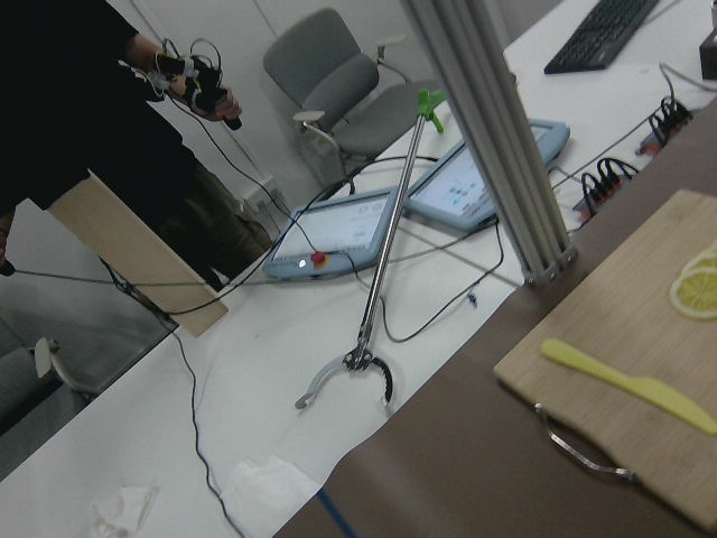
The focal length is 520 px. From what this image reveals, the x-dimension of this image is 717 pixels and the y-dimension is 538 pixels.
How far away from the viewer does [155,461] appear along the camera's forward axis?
919mm

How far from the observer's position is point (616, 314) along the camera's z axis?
54.6 centimetres

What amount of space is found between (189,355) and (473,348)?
68.1 cm

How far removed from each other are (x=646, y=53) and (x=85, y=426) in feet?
4.568

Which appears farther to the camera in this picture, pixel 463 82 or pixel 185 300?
pixel 185 300

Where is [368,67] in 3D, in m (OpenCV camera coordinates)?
(0.039, -0.892, 2.278)

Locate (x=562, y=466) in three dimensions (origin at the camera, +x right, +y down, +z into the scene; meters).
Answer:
(0.190, 0.182, 0.486)

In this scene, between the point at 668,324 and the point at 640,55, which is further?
the point at 640,55

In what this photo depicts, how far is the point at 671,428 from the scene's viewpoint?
44.6 centimetres

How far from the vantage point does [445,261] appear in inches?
35.77

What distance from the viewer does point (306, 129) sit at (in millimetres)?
2184

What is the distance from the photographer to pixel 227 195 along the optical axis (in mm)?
1492

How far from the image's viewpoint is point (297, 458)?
773 mm

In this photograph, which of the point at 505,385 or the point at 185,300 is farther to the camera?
the point at 185,300

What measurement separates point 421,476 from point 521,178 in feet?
1.079

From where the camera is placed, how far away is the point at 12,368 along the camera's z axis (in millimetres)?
1815

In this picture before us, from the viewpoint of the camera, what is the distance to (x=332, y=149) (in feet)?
7.578

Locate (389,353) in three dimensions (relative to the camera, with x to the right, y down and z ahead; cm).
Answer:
(4.8, 13.0, 82.6)

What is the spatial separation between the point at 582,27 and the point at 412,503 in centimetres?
116.6

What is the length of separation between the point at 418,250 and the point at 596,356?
476 mm

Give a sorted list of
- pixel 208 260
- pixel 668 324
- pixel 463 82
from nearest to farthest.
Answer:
pixel 463 82
pixel 668 324
pixel 208 260

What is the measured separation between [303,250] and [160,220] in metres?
0.468

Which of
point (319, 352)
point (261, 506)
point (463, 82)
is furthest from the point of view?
point (319, 352)
